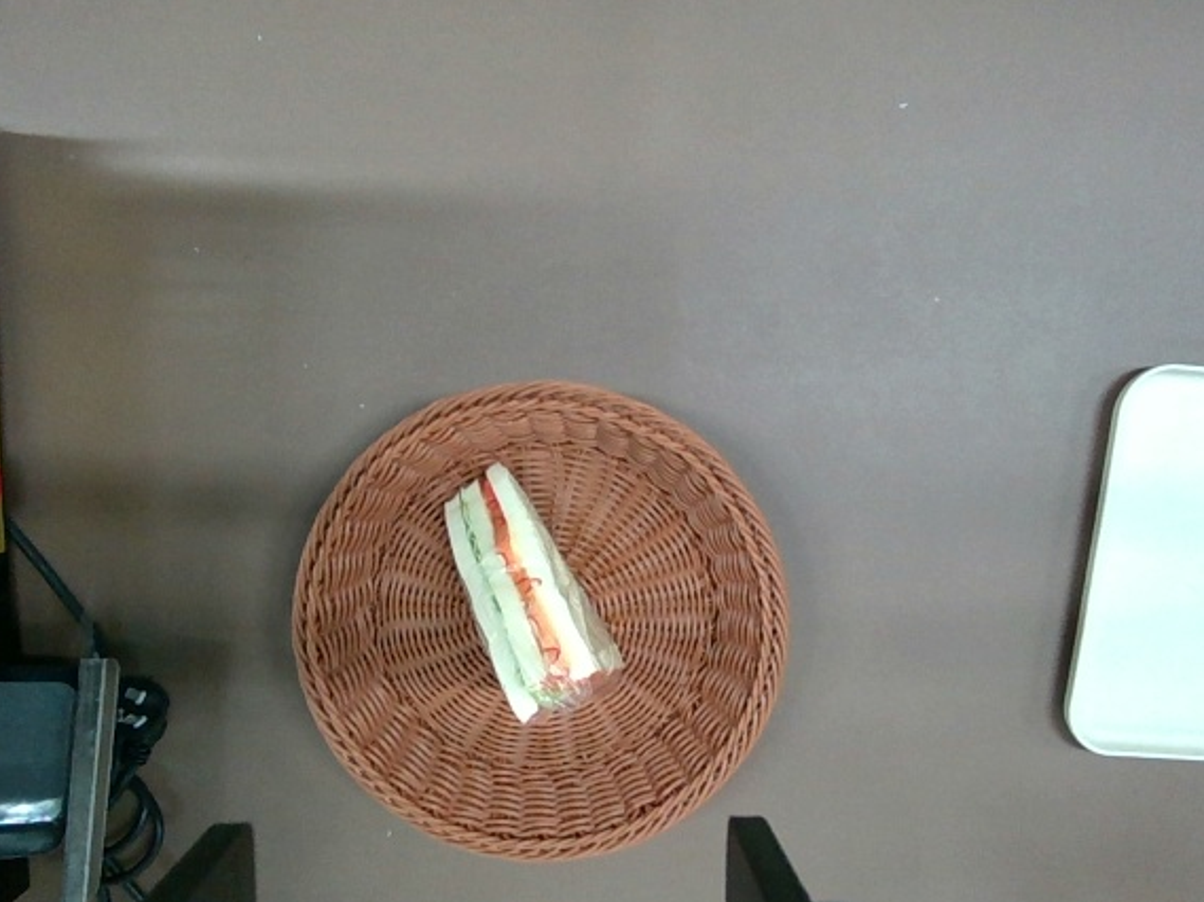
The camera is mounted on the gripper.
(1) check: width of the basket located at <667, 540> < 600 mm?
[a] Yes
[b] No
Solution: a
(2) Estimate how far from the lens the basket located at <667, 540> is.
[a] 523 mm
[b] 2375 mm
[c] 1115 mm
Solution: a
